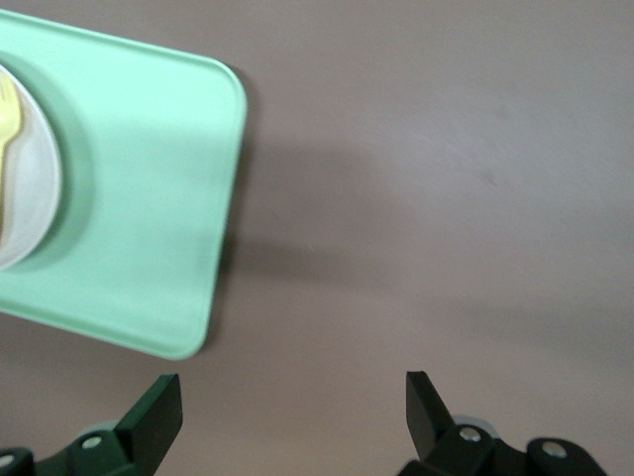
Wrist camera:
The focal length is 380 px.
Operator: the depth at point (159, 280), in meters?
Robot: 0.350
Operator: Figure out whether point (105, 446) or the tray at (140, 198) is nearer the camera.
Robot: point (105, 446)
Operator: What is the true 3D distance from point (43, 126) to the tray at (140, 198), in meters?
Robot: 0.101
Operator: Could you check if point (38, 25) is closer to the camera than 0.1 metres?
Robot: No.
